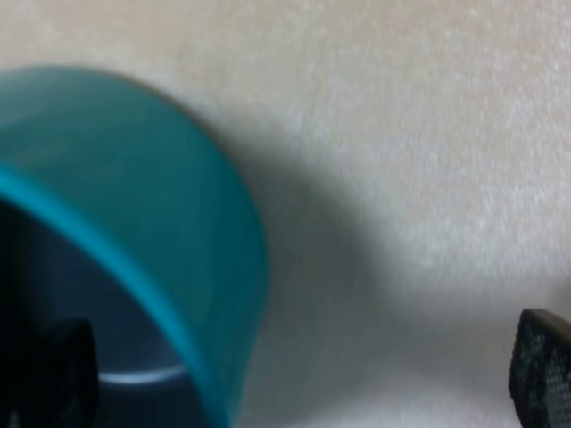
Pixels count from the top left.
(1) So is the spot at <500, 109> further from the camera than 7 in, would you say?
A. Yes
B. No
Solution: B.
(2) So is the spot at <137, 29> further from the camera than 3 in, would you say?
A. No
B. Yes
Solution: B.
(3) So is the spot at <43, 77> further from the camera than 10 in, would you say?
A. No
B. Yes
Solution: A.
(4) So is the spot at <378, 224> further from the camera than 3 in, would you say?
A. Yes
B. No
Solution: A.
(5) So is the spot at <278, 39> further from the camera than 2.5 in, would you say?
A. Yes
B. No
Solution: A.
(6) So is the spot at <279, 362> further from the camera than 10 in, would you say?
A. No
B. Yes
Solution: A.
